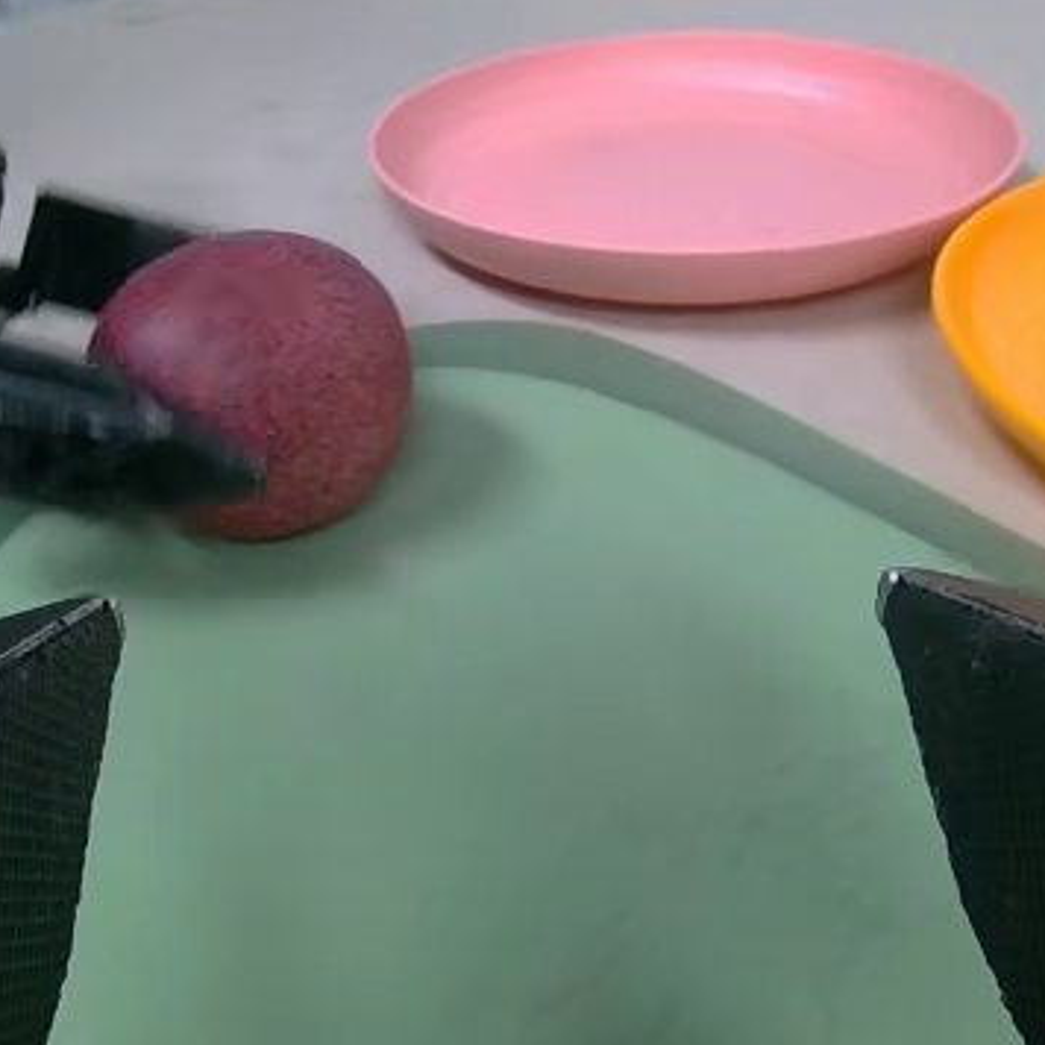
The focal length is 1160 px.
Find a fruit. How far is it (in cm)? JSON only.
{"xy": [262, 333], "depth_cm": 20.9}
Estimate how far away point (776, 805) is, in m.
0.18
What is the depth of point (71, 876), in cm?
8.8
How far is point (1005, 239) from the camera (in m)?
0.29
